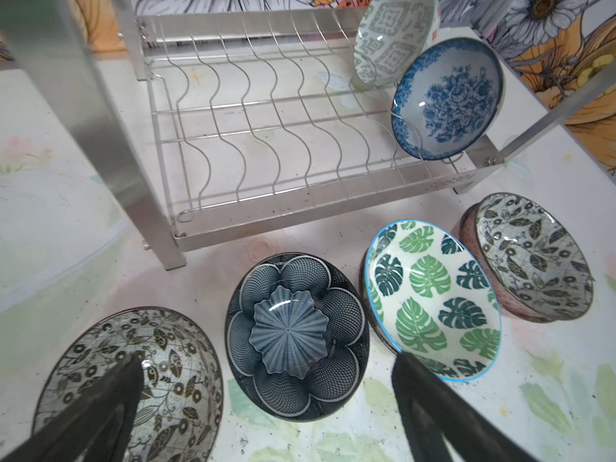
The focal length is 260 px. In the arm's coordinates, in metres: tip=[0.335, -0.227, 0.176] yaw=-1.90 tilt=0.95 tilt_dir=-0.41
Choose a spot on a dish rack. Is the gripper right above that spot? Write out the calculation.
Dish rack: at (277, 148)
Going straight down, the gripper lands at: (248, 369)
Offset right in the picture ≈ 0.033 m
Offset up in the picture ≈ 0.241 m
Picture right, in the arm's axes = (cos(yaw), sin(yaw)) = (cos(-1.90), sin(-1.90)) = (-0.323, -0.946)
Picture up, in the arm's axes = (-sin(yaw), cos(yaw)) = (0.946, -0.323)
Move = offset right × picture right + offset up × picture up = 0.033 × (-0.323, -0.946) + 0.241 × (0.946, -0.323) = (0.217, -0.109) m
Target = tip + move = (0.335, -0.227) + (0.217, -0.109) = (0.552, -0.336) m
Length of the move = √(0.217² + (-0.109)²) = 0.243 m
Lined up (within 0.02 m)? 0.243 ≥ 0.02, so no
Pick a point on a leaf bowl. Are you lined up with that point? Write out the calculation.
Leaf bowl: at (429, 295)
Going straight down, the gripper lands at: (248, 369)
Offset right in the picture ≈ 0.179 m
Offset up in the picture ≈ 0.059 m
Picture right, in the arm's axes = (cos(yaw), sin(yaw)) = (cos(-1.90), sin(-1.90)) = (-0.323, -0.946)
Picture up, in the arm's axes = (-sin(yaw), cos(yaw)) = (0.946, -0.323)
Move = offset right × picture right + offset up × picture up = 0.179 × (-0.323, -0.946) + 0.059 × (0.946, -0.323) = (-0.002, -0.188) m
Target = tip + move = (0.335, -0.227) + (-0.002, -0.188) = (0.333, -0.415) m
Length of the move = √((-0.002)² + (-0.188)²) = 0.188 m
Lined up (within 0.02 m)? 0.188 ≥ 0.02, so no
